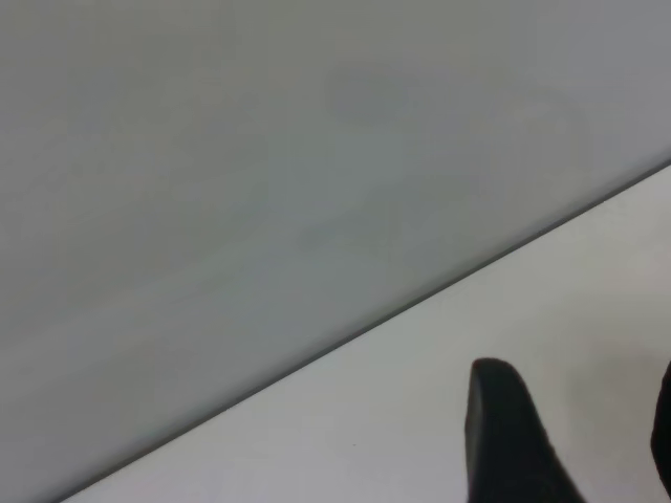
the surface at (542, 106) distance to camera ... 0.413 meters
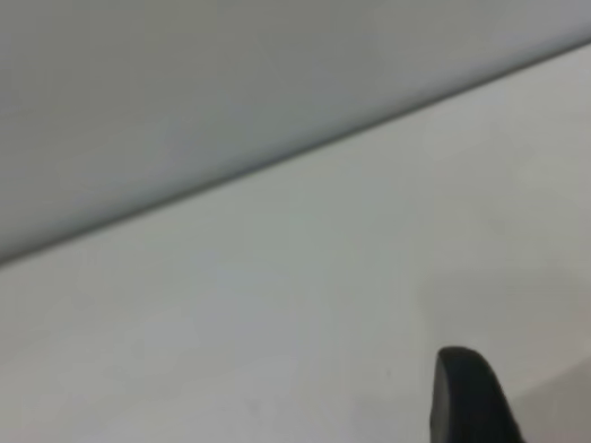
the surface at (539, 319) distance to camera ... 0.400 meters
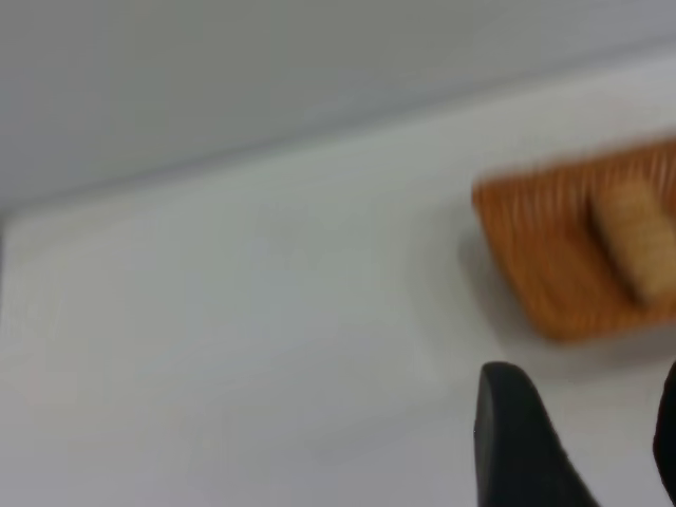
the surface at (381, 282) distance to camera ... 0.592 meters
